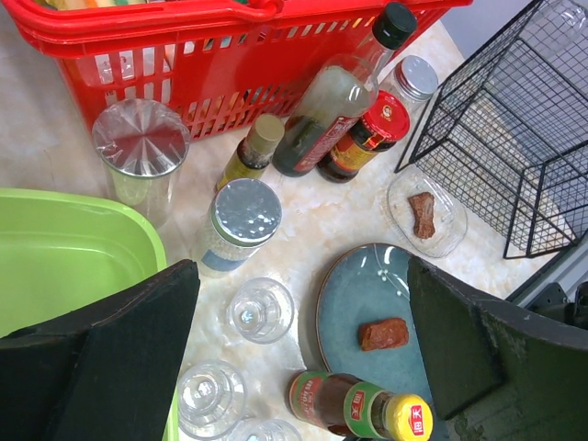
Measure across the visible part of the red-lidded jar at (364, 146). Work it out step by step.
Physical size ≈ 13.7 cm
Edge pixels: (334, 181), (402, 103)
Size in the image = sqrt((402 - 334)^2 + (181 - 103)^2) = 103 px
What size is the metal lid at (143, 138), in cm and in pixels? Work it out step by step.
Physical size ≈ 6.8 cm
Edge pixels: (93, 138), (189, 138)
Size in the image = 189 - 93 = 96 px
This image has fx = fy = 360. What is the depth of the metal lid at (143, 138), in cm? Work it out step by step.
Distance = focal length * physical size / size in the image = 360 * 6.8 / 96 = 25.5 cm
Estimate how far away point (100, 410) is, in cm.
7.9
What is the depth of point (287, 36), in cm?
30.9
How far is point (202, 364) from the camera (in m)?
0.37
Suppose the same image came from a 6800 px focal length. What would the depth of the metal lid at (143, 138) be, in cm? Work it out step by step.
Distance = focal length * physical size / size in the image = 6800 * 6.8 / 96 = 481.7 cm
